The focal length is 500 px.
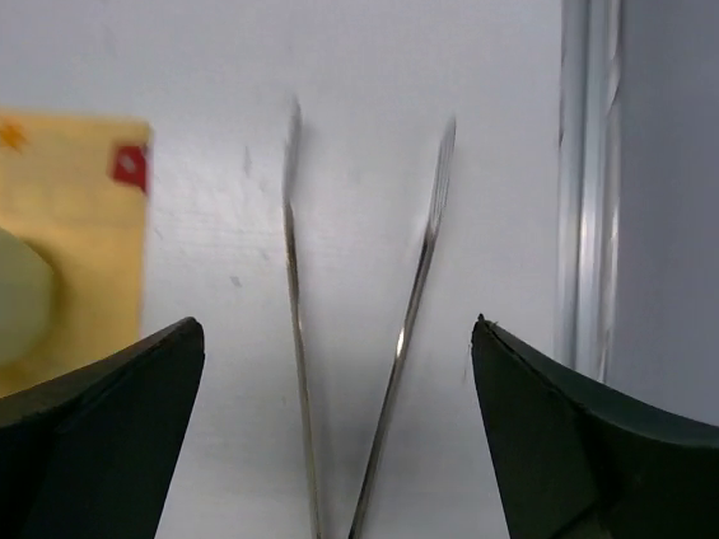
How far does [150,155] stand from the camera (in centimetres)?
27.2

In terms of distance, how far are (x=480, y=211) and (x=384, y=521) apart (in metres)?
0.185

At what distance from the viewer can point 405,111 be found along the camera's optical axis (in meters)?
0.284

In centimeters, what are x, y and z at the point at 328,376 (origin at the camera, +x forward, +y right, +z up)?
(27.9, -1.7, -6.0)

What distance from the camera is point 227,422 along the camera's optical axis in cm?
27.4

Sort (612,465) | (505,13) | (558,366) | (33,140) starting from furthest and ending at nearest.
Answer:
(505,13) → (33,140) → (558,366) → (612,465)

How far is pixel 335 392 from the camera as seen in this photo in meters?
0.279

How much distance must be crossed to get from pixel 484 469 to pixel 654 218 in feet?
0.593

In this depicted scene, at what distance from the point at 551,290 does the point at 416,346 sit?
0.086m

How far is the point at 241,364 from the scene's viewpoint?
275 millimetres

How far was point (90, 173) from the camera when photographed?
0.882ft

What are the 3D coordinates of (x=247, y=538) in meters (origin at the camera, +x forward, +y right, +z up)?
(0.274, -0.063, -0.150)

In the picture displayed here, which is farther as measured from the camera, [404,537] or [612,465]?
[404,537]

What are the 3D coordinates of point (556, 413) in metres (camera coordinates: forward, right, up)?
(0.088, 0.035, -0.026)

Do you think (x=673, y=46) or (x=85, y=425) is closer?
(x=85, y=425)

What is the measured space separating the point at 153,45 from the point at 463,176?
0.187 metres

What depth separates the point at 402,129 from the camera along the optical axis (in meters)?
0.284

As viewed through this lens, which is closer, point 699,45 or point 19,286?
point 19,286

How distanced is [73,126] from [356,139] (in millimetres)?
155

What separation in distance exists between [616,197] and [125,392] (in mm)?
295

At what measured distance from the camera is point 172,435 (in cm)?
12.5

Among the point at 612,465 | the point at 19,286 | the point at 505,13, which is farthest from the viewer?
the point at 505,13

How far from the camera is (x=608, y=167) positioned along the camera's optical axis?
302 millimetres
